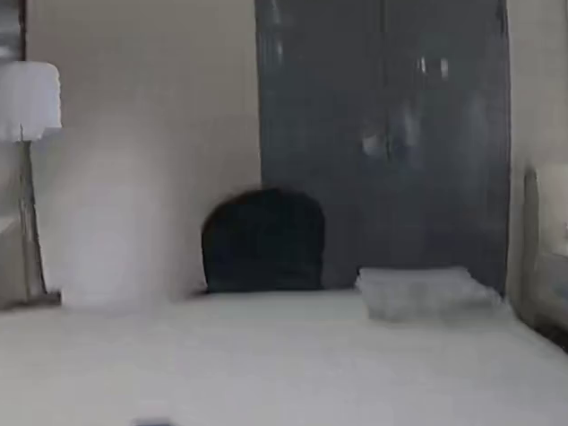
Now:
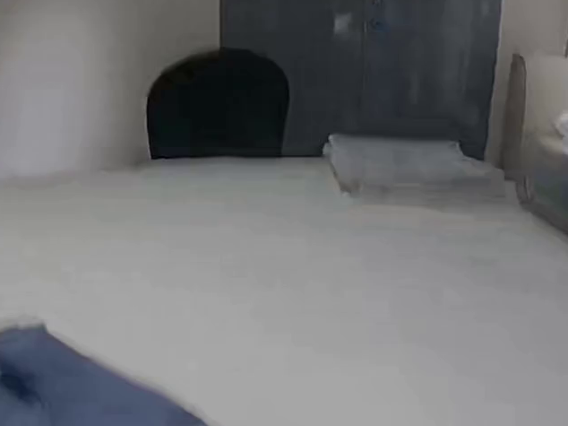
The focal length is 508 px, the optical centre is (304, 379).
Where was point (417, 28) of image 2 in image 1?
[437, 152]
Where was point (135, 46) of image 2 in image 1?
[186, 181]
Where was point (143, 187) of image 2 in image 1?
[207, 316]
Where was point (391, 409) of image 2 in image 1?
out of view
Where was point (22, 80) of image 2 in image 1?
[84, 207]
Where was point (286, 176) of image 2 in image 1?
[327, 305]
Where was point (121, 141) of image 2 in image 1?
[178, 272]
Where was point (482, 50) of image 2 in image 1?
[497, 168]
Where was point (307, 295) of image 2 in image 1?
[344, 403]
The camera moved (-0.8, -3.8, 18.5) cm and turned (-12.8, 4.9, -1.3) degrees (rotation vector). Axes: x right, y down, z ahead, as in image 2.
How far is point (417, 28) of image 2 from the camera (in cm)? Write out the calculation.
In image 1: (437, 152)
Lens distortion: too large to triangulate
Depth ~ 215.3 cm
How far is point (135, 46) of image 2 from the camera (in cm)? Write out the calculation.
In image 1: (186, 181)
Lens distortion: too large to triangulate
Depth ~ 204.3 cm
